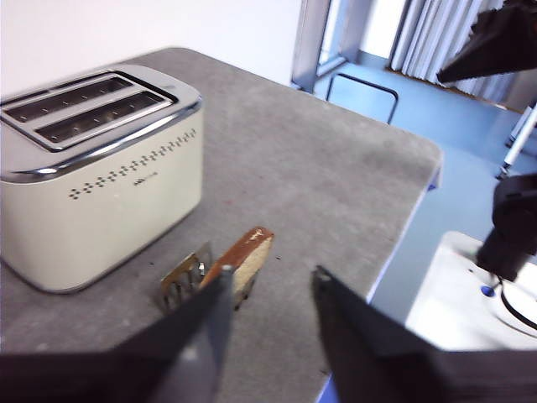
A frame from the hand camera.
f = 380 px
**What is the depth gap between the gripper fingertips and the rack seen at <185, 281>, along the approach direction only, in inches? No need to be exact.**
12 inches

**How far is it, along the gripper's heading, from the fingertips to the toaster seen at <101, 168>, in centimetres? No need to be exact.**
25 centimetres

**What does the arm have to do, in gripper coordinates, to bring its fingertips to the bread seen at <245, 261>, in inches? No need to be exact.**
left 1 inch, down 4 inches and forward 8 inches

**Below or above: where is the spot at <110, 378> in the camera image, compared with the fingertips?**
below

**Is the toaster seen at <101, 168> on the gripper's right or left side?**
left

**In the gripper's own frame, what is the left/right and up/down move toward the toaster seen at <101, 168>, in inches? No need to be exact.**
left 7 inches and down 1 inch

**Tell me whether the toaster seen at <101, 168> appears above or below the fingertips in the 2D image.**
above

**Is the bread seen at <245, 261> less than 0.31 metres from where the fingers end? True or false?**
true

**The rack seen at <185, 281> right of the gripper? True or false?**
false

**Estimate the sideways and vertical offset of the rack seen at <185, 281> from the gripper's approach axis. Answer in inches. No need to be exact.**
left 4 inches and down 7 inches

